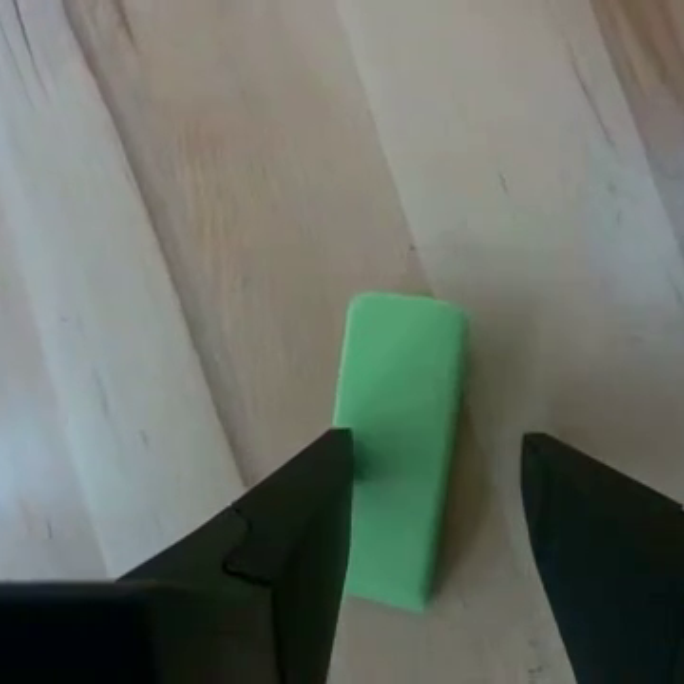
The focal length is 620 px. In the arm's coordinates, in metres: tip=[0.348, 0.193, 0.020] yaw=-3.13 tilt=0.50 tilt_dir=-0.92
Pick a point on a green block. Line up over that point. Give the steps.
Green block: at (403, 344)
Spot straight below the gripper: (438, 455)
Error right in the image ≈ -0.006 m
Error up in the image ≈ 0.020 m
Image right, in the arm's axes = (cos(yaw), sin(yaw)) = (cos(-3.13), sin(-3.13)) = (-1.000, -0.012)
Image up, in the arm's axes = (-sin(yaw), cos(yaw)) = (0.012, -1.000)
Move = error right · image right + error up · image up = -0.006 · (-1.000, -0.012) + 0.020 · (0.012, -1.000) = (0.006, -0.020) m
New position = tip + move = (0.348, 0.193) + (0.006, -0.020) = (0.354, 0.173) m
Length of the move = √(0.006² + (-0.020)²) = 0.021 m
Lined up before the move (within 0.02 m)? 0.021 ≥ 0.02, so no
